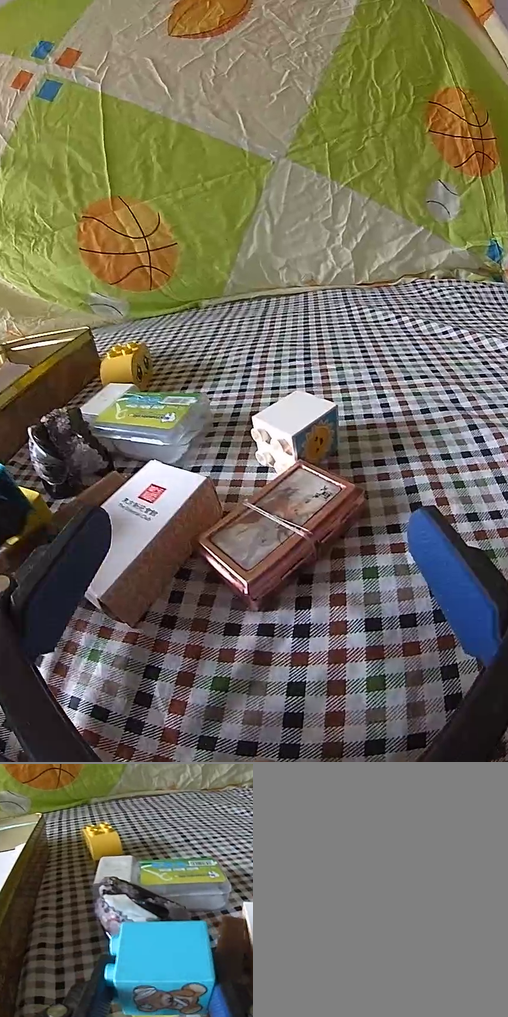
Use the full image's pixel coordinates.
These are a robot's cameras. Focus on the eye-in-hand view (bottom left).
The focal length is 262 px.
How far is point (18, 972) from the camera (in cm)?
15.7
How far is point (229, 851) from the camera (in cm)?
31.4
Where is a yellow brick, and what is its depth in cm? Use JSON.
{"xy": [102, 841], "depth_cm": 25.9}
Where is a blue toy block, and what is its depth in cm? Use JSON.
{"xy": [164, 967], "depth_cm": 9.6}
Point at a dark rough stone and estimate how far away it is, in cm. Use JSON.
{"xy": [132, 902], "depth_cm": 15.7}
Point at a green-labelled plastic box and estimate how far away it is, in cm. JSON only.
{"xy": [183, 877], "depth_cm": 21.5}
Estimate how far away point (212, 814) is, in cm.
43.6
